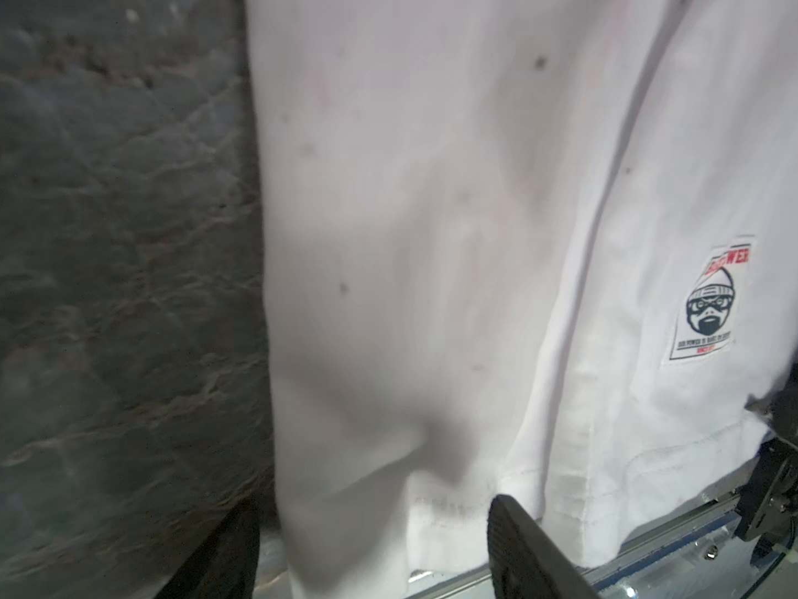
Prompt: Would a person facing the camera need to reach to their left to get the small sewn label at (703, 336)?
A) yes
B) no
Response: A) yes

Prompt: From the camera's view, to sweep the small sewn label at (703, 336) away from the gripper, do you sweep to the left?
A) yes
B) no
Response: B) no

